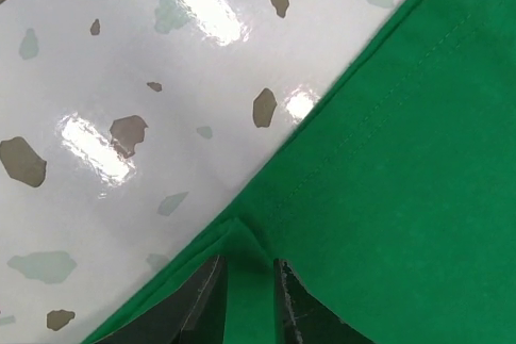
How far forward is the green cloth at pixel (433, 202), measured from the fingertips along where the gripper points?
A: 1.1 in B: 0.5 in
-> A
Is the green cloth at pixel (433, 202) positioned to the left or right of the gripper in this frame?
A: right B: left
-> A
